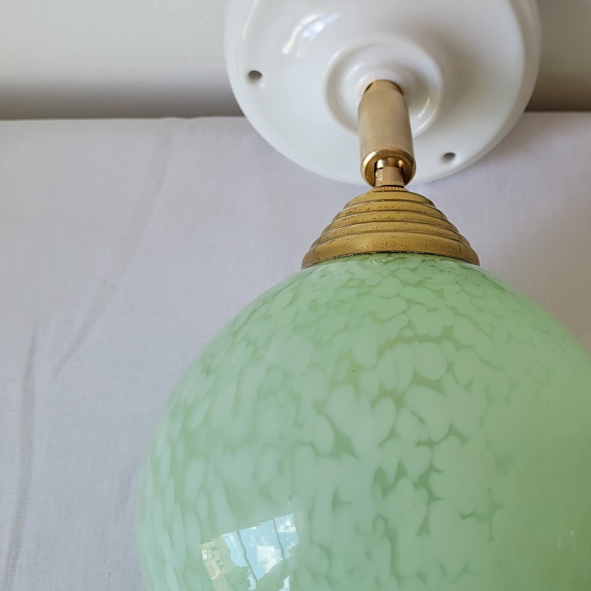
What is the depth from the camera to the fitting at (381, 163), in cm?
30.6
